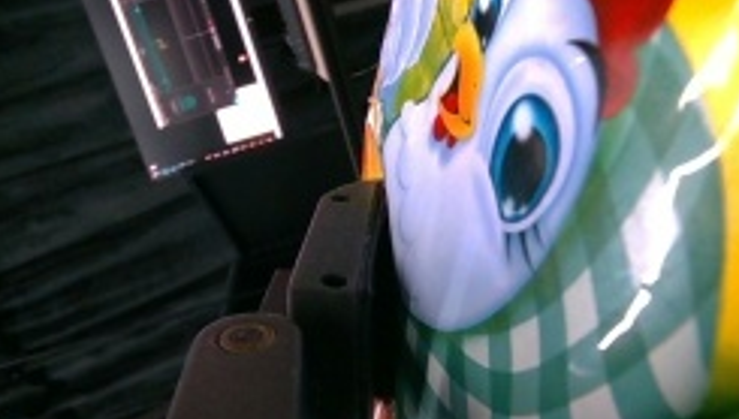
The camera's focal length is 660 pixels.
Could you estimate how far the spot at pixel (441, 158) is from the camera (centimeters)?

9.0 centimeters

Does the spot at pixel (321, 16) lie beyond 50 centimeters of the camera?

yes

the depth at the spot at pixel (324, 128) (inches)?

67.2 inches

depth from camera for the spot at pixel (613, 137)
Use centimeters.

5.9 centimeters

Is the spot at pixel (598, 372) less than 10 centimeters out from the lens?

yes

